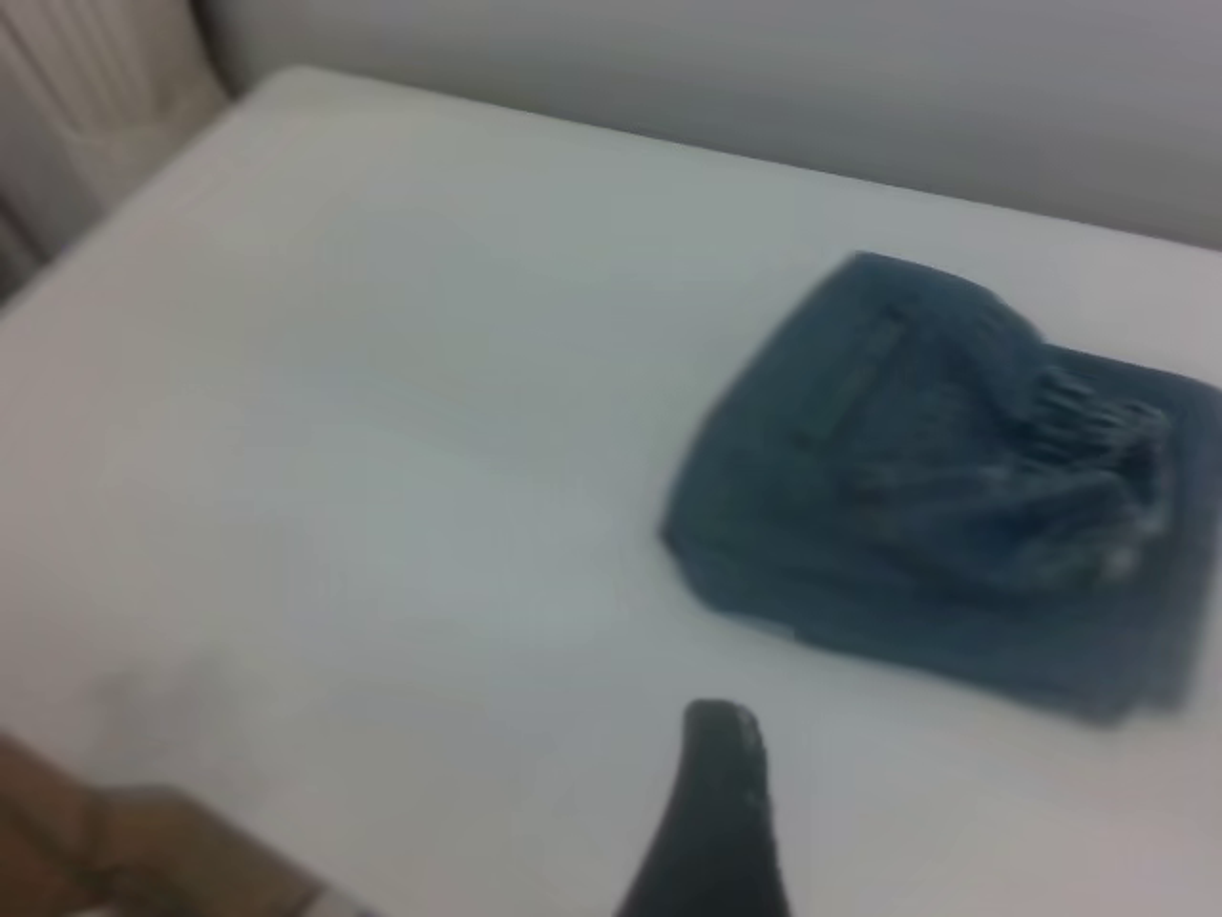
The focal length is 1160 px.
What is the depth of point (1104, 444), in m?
0.580
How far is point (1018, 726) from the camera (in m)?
0.579
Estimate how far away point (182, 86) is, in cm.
115.1
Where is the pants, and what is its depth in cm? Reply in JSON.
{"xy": [936, 499], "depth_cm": 56.5}
